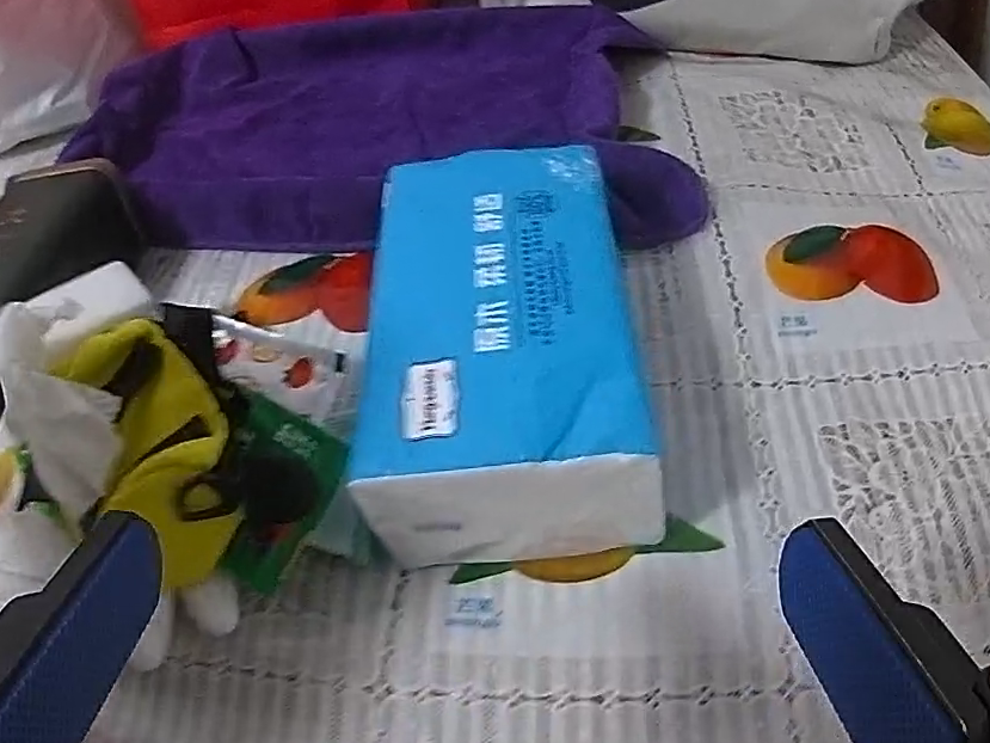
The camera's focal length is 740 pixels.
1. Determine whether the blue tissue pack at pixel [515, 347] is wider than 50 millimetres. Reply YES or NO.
YES.
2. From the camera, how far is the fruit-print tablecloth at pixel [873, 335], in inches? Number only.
11
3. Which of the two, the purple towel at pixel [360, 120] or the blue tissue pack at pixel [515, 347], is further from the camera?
purple towel
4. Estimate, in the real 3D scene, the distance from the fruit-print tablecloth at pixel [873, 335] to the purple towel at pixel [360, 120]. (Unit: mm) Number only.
322
